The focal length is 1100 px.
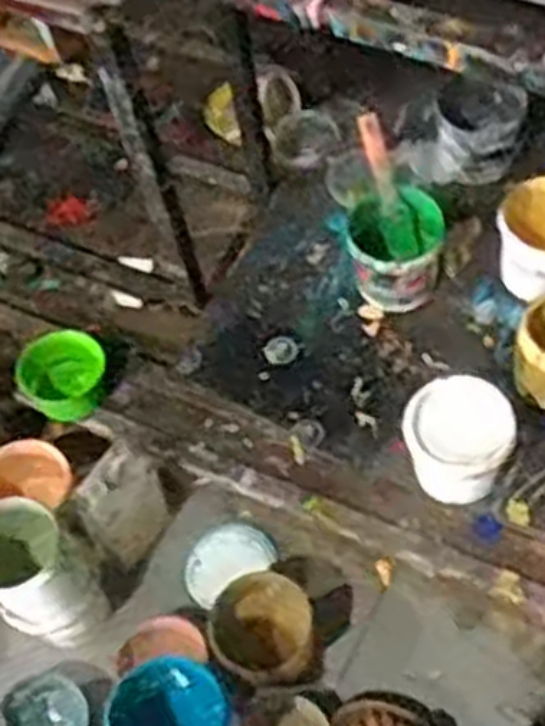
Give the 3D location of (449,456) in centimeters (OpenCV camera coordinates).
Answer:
(22.3, 11.9, 137.5)

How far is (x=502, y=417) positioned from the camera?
1.34 m

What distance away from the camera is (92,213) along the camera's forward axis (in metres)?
1.74

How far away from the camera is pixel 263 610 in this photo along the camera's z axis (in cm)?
136.7

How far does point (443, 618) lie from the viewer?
1.44 m

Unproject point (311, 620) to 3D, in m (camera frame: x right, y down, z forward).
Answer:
(0.049, 0.325, 1.373)

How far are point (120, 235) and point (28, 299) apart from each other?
0.17 meters

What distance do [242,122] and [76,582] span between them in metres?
0.68

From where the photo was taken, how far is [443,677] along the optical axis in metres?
1.42

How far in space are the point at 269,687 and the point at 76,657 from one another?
0.25 meters

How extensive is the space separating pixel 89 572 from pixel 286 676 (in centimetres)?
29.4

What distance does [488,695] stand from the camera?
1.41 metres

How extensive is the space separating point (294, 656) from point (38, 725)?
0.33 m

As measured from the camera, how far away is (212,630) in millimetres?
1356

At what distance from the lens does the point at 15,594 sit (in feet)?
4.44

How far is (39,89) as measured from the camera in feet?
5.59

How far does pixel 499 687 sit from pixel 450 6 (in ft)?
2.84

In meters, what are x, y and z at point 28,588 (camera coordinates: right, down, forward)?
(-0.300, 0.280, 1.372)
